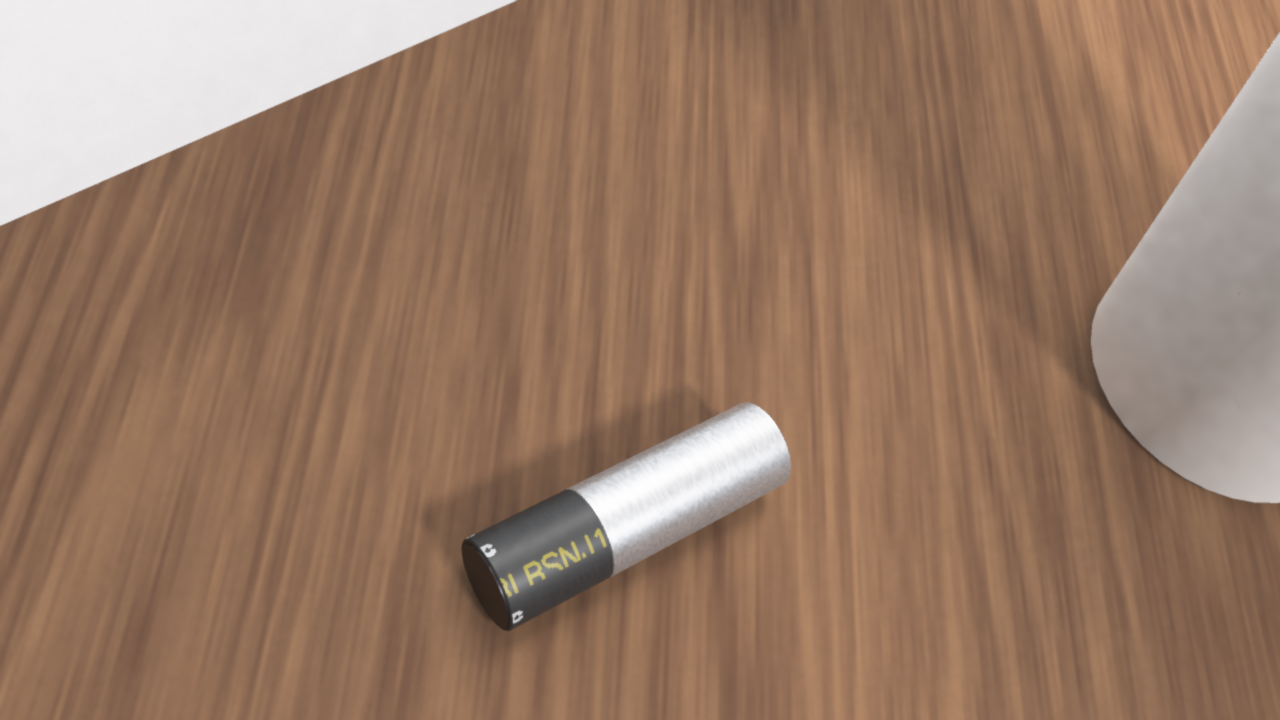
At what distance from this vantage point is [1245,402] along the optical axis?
202 millimetres

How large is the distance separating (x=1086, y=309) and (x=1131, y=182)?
0.037 m

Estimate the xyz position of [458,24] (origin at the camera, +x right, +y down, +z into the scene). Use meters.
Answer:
(-0.035, -0.064, 0.246)

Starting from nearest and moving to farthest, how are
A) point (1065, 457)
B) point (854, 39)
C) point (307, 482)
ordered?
point (307, 482), point (1065, 457), point (854, 39)

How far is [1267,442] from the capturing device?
0.675ft

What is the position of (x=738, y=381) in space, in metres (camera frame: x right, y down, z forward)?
(0.017, 0.004, 0.216)

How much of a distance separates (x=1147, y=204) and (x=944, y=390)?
7.0 centimetres

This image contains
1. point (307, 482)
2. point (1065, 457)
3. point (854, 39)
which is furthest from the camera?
point (854, 39)

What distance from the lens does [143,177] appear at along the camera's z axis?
21.4 cm

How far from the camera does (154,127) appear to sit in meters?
0.211

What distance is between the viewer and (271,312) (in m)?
0.205

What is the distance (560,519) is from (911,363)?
3.03 inches

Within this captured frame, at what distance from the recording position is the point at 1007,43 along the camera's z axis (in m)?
0.276

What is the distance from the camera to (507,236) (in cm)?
22.3

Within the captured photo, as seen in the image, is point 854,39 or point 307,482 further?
point 854,39

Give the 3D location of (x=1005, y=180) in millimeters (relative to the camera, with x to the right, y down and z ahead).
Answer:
(72, -35, 254)

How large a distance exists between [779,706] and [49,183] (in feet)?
0.456

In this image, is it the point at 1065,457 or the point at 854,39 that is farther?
the point at 854,39

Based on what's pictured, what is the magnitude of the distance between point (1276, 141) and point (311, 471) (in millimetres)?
146

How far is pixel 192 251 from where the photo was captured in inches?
8.20

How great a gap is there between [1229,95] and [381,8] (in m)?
0.183

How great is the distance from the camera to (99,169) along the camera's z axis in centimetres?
21.0
